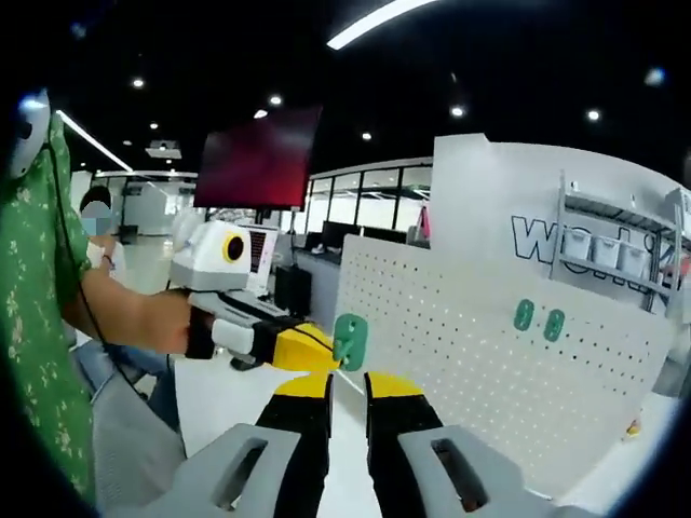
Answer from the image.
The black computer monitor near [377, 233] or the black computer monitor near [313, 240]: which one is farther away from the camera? Farther: the black computer monitor near [377, 233]
